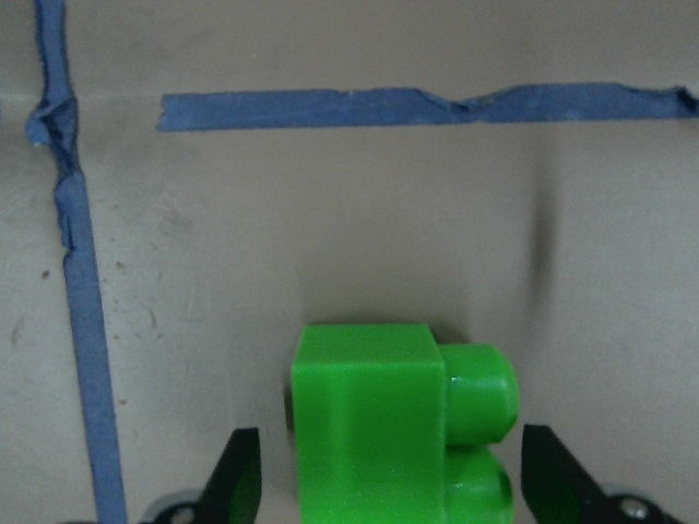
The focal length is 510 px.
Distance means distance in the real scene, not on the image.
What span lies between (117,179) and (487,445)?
0.437ft

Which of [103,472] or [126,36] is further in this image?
[103,472]

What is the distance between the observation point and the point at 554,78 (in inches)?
5.52

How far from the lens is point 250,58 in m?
0.14

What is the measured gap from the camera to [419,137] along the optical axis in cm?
14.4

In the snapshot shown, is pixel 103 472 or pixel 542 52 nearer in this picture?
pixel 542 52

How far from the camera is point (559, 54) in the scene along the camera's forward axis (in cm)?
13.9

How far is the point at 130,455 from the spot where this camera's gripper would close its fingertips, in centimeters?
8.4

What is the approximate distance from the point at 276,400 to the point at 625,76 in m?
0.14

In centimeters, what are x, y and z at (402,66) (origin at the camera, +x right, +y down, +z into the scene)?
(1.4, -5.4, 14.0)

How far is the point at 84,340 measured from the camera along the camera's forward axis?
0.16m

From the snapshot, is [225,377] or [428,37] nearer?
[428,37]

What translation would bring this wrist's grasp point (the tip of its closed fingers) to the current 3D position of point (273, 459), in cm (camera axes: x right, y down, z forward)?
(-3.7, 0.6, 0.4)

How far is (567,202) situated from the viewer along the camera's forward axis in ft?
0.48

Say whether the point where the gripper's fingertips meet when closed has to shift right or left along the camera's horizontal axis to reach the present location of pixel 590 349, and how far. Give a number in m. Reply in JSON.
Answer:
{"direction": "right", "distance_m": 0.061}

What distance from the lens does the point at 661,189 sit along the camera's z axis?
0.15m

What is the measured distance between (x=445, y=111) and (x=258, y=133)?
0.05 m

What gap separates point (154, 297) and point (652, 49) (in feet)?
0.52

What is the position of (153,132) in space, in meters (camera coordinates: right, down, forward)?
(-0.056, -0.037, 0.144)

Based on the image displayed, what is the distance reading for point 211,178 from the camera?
0.481 ft

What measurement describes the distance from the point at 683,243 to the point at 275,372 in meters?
0.13

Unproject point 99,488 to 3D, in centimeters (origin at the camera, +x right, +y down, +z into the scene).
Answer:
(-8.3, 7.5, 16.7)

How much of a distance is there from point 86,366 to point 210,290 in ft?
0.15

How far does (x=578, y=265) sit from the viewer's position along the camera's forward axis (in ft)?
0.49
